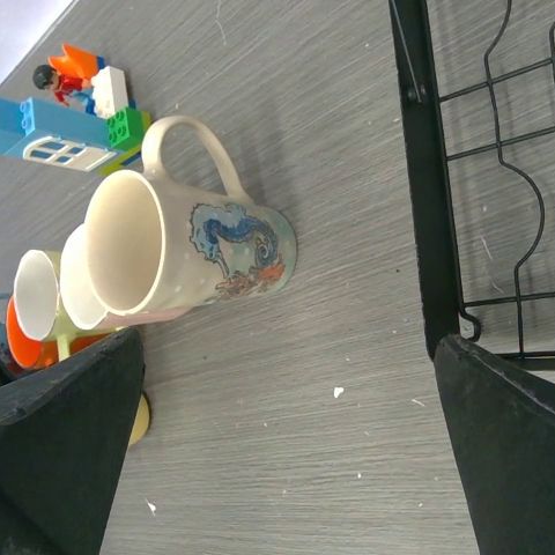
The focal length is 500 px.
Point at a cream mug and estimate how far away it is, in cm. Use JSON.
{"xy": [190, 248], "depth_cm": 30.8}
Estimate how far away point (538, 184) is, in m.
0.295
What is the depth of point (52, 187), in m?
0.651
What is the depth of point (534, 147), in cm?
29.7
